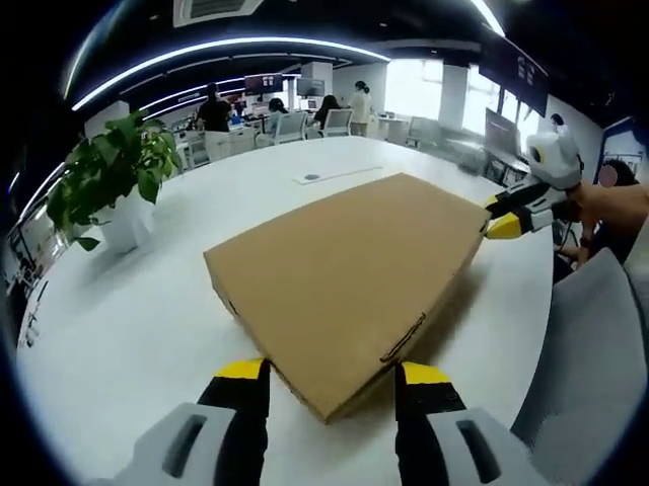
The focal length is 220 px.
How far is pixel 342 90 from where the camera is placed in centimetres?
434.5

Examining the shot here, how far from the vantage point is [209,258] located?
144 mm

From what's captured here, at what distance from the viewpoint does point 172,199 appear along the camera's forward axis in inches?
19.32

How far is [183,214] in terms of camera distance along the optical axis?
413 mm

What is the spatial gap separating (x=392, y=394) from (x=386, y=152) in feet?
2.944

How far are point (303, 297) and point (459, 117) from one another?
4.865 metres

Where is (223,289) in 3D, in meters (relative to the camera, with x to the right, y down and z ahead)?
(-0.072, 0.016, 0.124)

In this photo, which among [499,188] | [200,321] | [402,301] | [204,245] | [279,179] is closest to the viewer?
[402,301]

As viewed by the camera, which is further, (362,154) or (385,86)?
(385,86)

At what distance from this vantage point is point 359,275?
125 mm

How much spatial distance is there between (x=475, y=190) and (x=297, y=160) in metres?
0.600

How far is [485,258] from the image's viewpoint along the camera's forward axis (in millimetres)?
294

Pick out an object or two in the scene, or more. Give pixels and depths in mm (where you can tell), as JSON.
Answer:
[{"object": "box", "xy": [339, 295], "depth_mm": 116}, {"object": "plant", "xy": [107, 182]}, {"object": "white tabletop", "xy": [122, 325]}]

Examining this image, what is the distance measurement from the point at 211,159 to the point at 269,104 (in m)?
1.014

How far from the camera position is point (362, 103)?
265.7cm

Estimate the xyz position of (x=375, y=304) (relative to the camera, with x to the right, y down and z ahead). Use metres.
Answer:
(0.022, 0.022, 0.112)

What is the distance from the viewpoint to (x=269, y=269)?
13.0cm

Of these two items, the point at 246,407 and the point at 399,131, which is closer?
the point at 246,407
